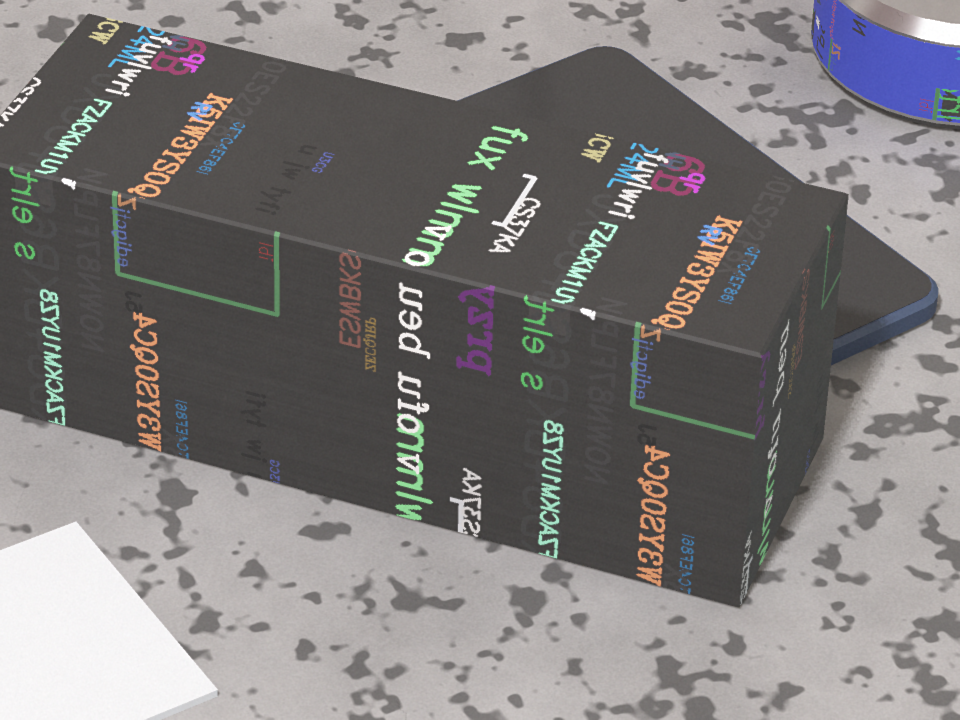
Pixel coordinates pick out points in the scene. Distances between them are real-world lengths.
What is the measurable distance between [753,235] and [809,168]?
0.162m

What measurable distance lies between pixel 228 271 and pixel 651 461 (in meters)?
0.112

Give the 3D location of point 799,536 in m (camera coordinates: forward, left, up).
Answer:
(0.930, -0.079, -0.044)

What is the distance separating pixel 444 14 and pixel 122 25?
0.172 metres

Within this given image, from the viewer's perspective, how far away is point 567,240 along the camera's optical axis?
0.892 m

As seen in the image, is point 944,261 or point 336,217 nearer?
point 336,217

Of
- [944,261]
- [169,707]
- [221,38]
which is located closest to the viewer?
[169,707]

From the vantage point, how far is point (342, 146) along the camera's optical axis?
0.921 m

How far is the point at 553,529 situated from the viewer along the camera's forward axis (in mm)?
915

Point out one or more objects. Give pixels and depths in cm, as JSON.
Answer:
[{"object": "box", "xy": [417, 303], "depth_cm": 88.8}]

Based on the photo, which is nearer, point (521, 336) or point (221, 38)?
point (521, 336)

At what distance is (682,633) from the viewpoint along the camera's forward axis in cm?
90.1

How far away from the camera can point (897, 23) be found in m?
1.054

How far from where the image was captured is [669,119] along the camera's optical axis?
1056 mm

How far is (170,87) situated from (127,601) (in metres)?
0.131

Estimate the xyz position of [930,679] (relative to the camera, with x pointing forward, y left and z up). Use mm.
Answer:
(890, -107, -76)

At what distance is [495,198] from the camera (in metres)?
0.905

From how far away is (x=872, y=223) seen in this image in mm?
1034
